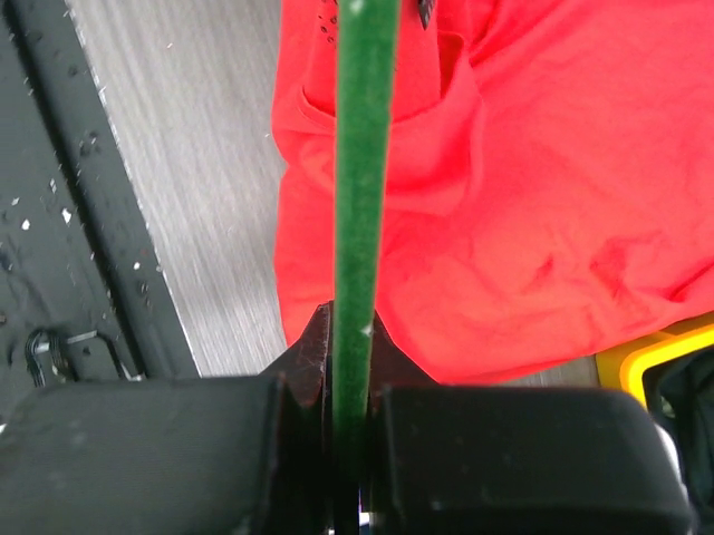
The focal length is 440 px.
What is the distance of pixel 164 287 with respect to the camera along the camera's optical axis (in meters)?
0.344

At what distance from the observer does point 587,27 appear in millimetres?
366

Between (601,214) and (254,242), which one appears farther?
(601,214)

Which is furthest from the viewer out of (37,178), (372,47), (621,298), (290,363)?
(621,298)

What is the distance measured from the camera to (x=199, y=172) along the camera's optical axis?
1.092 ft

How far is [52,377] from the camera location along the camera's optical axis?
1.059 ft

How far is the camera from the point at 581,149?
1.246 ft

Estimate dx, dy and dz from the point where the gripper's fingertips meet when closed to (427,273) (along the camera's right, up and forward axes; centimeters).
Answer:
(6.0, 1.2, 21.4)

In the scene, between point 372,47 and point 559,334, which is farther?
point 559,334

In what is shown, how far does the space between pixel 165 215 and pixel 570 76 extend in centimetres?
35.3

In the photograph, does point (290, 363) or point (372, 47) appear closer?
point (372, 47)

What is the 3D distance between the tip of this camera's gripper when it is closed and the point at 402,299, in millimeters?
213

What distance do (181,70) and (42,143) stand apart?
0.368 feet

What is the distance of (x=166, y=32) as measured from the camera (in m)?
0.318

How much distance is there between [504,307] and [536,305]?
0.091 feet

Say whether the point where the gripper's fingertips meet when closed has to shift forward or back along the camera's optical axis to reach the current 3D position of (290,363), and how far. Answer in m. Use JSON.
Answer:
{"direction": "back", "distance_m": 0.056}

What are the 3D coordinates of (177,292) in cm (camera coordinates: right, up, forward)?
(-14.1, -2.0, 34.1)

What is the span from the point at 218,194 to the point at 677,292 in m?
0.395

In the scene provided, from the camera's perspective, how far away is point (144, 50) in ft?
1.039

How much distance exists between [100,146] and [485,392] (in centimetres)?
37.9

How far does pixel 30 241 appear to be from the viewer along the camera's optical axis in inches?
12.44

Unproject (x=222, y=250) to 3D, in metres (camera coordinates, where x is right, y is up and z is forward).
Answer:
(-0.107, 0.013, 0.342)

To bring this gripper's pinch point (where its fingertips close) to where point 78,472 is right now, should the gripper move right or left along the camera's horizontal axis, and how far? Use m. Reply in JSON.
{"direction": "left", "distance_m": 0.017}

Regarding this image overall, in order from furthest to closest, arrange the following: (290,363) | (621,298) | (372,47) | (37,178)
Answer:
(621,298) > (37,178) > (290,363) > (372,47)

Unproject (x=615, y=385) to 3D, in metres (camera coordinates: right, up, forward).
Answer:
(0.228, -0.105, 0.385)

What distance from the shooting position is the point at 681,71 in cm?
38.8

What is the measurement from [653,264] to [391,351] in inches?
15.10
